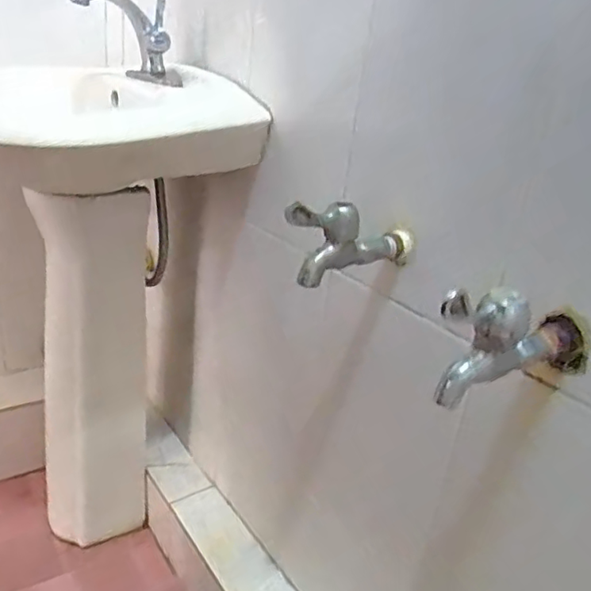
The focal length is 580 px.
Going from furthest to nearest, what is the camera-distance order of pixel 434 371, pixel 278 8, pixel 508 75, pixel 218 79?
pixel 218 79, pixel 278 8, pixel 434 371, pixel 508 75

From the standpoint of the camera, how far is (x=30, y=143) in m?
0.878

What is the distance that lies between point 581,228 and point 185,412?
2.686ft

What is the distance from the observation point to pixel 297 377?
28.76 inches

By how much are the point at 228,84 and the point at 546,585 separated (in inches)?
25.14

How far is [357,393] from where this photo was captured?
2.155 ft

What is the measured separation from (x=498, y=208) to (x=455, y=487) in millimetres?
287

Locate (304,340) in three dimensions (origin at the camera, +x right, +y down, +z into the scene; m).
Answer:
(0.011, 0.055, 0.714)

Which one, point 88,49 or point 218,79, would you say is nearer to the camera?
point 218,79

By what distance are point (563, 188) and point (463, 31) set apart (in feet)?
0.766

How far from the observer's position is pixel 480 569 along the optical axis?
0.571 metres

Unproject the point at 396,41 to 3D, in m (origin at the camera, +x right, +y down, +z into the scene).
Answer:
(0.099, -0.249, 0.573)

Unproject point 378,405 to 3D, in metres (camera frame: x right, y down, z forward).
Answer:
(0.090, 0.120, 0.634)

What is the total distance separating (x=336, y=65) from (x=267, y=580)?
26.60 inches

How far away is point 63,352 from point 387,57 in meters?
0.604

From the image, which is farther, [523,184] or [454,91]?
[454,91]

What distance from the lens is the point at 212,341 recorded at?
882mm

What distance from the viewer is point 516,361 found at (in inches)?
15.85

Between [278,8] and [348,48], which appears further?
[278,8]

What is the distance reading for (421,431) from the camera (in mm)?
590

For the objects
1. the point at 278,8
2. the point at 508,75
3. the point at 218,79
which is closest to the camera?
the point at 508,75

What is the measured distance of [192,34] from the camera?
796 millimetres

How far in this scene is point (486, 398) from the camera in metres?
0.511
